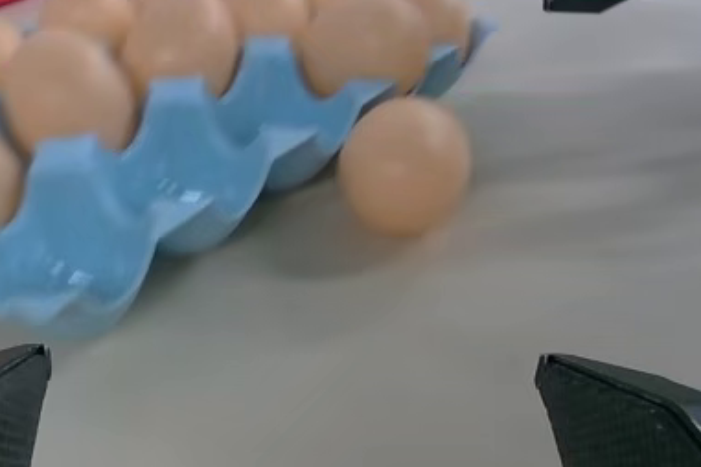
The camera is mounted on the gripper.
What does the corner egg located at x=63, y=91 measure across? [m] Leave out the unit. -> 0.041
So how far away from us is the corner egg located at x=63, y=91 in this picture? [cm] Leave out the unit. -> 21.9
